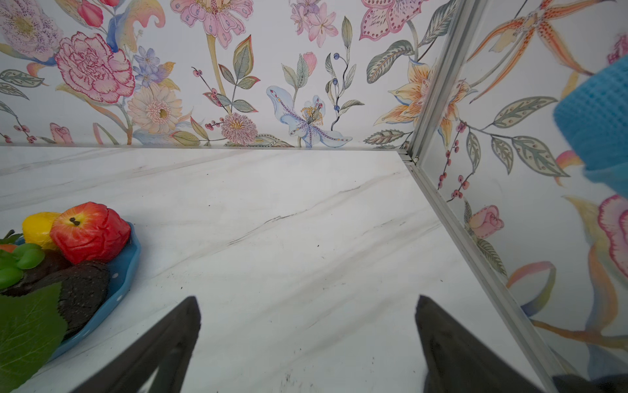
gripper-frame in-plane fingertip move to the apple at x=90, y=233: 0.260 m to the left, 0.075 m down
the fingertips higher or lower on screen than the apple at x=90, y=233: lower
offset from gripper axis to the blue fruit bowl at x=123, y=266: 0.246 m to the left, 0.129 m down
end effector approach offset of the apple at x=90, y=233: 0.147 m
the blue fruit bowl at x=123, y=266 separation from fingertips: 0.317 m
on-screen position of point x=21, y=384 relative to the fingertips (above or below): below
